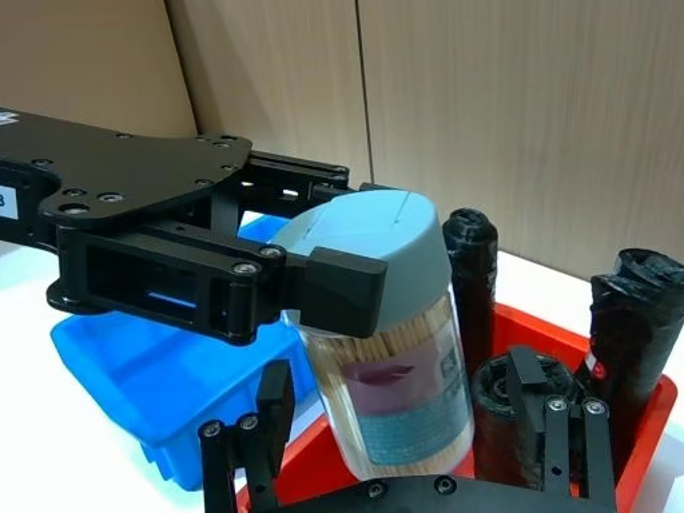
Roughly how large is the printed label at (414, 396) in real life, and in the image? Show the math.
True size ~ 3.3 cm
Endpoints: (356, 413), (463, 382)
Size in the image = sqrt((463 - 356)**2 + (413 - 382)**2) = 111 px
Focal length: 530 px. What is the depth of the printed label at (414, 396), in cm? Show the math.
Depth = focal length * true size / size in the image = 530 * 3.3 / 111 = 15.8 cm
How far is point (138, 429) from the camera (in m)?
0.334
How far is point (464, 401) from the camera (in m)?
0.161
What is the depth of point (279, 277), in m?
0.120
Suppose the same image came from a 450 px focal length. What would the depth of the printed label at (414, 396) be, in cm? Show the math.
Depth = focal length * true size / size in the image = 450 * 3.3 / 111 = 13.4 cm
